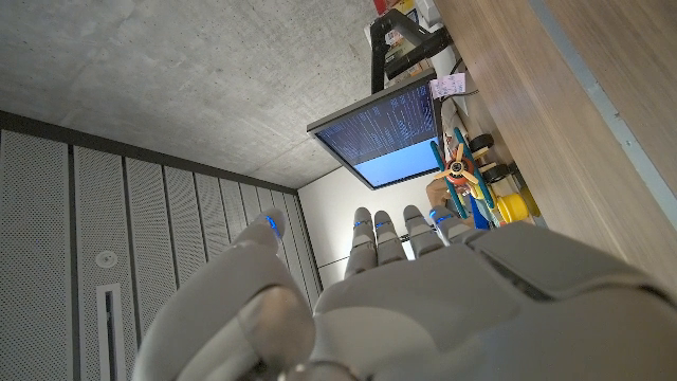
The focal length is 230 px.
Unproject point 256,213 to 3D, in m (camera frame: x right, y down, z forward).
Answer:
(-0.713, 0.087, 2.013)

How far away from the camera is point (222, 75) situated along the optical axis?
3.698 ft

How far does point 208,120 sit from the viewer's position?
1.353 metres

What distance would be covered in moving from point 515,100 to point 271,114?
135.4cm

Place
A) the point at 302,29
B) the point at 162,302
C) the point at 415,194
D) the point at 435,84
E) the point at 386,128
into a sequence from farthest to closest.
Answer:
1. the point at 415,194
2. the point at 162,302
3. the point at 302,29
4. the point at 386,128
5. the point at 435,84

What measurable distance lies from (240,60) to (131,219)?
0.923 meters

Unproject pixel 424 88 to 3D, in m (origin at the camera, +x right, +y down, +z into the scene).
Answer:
(0.216, -0.266, 0.595)

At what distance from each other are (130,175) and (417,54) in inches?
59.46

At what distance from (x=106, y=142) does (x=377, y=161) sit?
1.416m

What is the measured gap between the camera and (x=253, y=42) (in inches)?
40.65

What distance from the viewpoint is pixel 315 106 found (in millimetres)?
1523

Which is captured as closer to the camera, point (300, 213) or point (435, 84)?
point (435, 84)

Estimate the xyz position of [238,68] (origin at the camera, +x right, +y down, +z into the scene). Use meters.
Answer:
(-0.482, -0.587, 1.117)

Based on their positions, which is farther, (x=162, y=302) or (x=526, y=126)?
(x=162, y=302)

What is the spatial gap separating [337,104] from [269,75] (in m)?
0.505

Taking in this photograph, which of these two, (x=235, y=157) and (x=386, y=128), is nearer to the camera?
(x=386, y=128)

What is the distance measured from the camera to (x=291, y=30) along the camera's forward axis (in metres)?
1.033

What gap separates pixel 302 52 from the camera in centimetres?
114.9

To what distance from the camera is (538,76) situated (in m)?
0.290

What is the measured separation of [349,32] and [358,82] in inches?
13.10

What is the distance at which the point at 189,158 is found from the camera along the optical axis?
1609 mm

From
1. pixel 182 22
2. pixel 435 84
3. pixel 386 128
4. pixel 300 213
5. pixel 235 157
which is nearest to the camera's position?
pixel 435 84

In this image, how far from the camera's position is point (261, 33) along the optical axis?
1.007 metres
